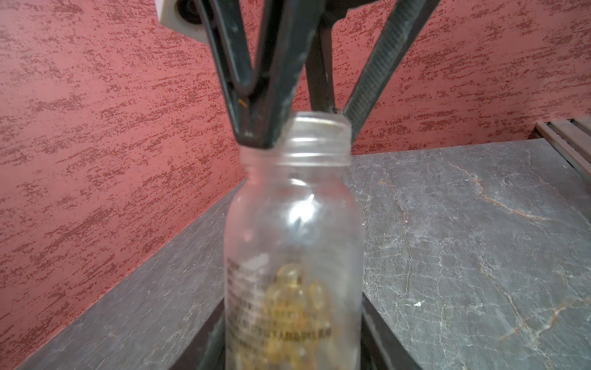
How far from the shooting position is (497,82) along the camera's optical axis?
1.417 ft

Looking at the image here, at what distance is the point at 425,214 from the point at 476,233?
6.5 cm

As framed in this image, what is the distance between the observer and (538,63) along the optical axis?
1.287 feet

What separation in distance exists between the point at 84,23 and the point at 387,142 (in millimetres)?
725

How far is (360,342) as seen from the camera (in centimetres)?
7.4

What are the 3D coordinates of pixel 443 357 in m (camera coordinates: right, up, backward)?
(0.130, -0.140, -0.179)

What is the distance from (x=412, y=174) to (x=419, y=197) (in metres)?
0.078

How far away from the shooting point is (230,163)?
0.693m

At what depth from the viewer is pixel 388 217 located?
34.3 cm

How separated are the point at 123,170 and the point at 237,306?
530mm

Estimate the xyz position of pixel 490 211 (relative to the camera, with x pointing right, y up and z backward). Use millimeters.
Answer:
(275, -36, -289)

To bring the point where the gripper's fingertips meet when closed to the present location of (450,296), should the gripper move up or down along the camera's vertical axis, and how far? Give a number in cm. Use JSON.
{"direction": "down", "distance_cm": 5.9}

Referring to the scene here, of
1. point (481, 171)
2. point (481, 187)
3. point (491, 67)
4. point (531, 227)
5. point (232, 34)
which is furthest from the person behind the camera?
point (491, 67)

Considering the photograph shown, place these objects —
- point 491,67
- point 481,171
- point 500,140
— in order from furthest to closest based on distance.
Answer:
point 500,140 → point 491,67 → point 481,171

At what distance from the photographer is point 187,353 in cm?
6.3

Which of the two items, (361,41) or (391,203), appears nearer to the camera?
(391,203)

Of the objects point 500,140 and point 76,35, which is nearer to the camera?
point 76,35

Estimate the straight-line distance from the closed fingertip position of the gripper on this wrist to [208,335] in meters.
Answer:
0.037

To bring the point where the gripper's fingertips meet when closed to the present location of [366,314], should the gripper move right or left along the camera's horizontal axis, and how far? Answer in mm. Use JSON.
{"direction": "right", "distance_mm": 28}

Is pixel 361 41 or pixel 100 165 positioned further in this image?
pixel 361 41

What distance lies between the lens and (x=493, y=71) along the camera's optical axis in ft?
1.400

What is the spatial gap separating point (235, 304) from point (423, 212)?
345 mm

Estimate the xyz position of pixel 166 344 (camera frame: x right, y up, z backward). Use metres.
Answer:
(-0.167, -0.198, -0.274)

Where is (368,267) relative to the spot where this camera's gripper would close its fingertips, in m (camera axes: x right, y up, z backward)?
(0.101, -0.053, -0.182)

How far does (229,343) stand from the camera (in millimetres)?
68

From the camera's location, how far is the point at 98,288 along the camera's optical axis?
42.1 centimetres

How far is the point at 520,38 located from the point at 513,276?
433 mm
